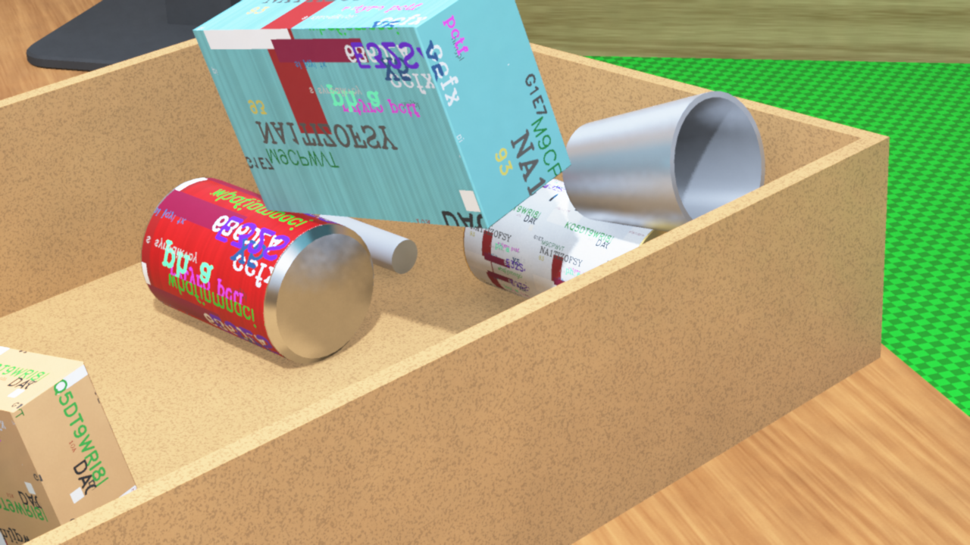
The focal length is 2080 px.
The can near <258, 269> appears at a camera distance of 103.8 centimeters.
Along the optical axis, the spot at pixel <704, 14> lies beyond the box near <386, 107> by 240.3 centimeters.
From the lens, the cup near <642, 162> is about 99.1 centimeters away.
Relative to the camera, the spot at pixel <40, 139> sits at a depth of 112.5 centimeters.
Looking through the camera, the spot at pixel <43, 353> is about 109.5 centimeters away.
